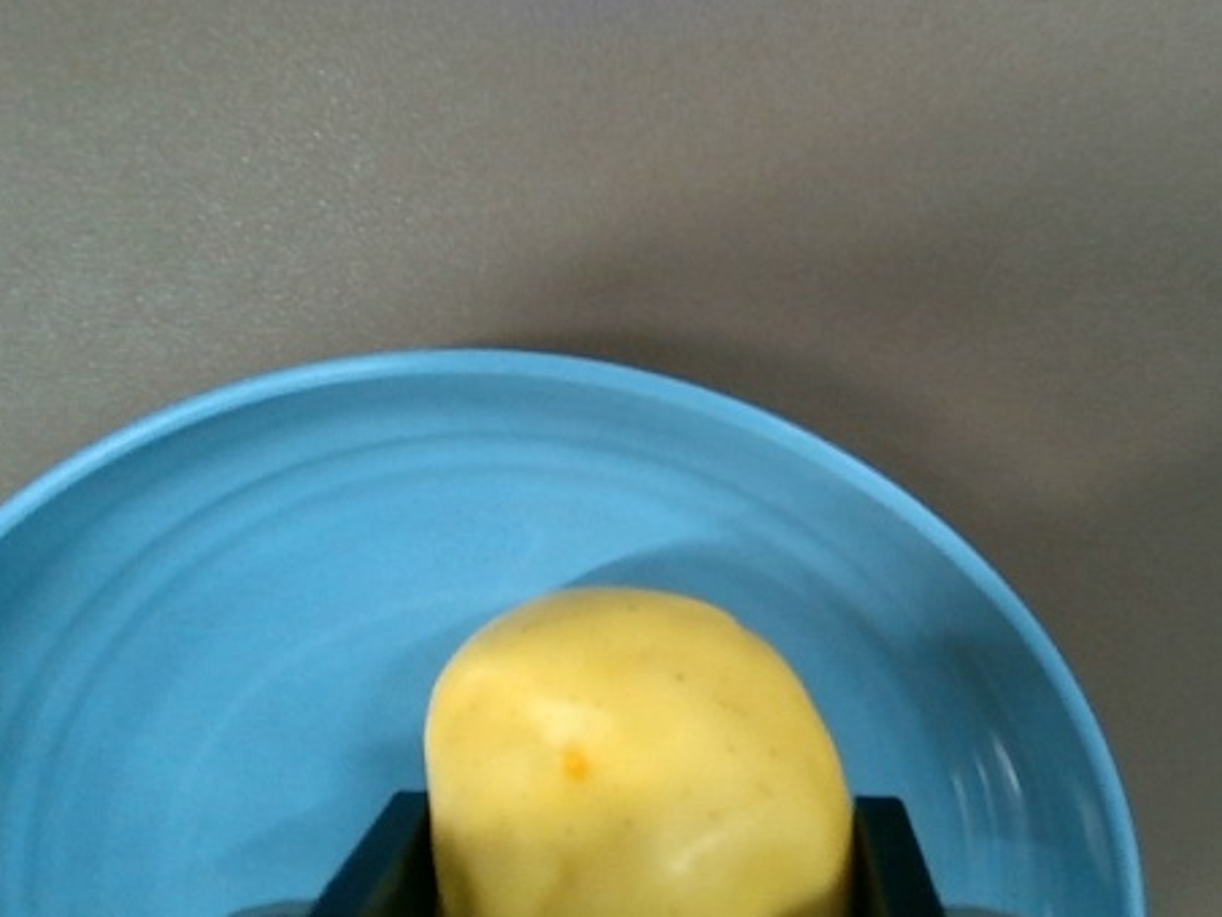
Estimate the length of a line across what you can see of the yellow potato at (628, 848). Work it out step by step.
Actual size ≈ 5.5 cm
Edges: (433, 848), (850, 848)
Size in pixels = 850 − 433 = 417 px
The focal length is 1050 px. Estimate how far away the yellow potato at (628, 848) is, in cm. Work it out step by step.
Depth = focal length × actual size ÷ size in pixels = 1050 × 5.5 ÷ 417 = 13.8 cm
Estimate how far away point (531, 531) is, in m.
0.159
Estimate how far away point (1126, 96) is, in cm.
15.7
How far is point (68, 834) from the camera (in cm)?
16.5
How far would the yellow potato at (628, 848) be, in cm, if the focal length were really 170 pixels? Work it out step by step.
Depth = focal length × actual size ÷ size in pixels = 170 × 5.5 ÷ 417 = 2.2 cm
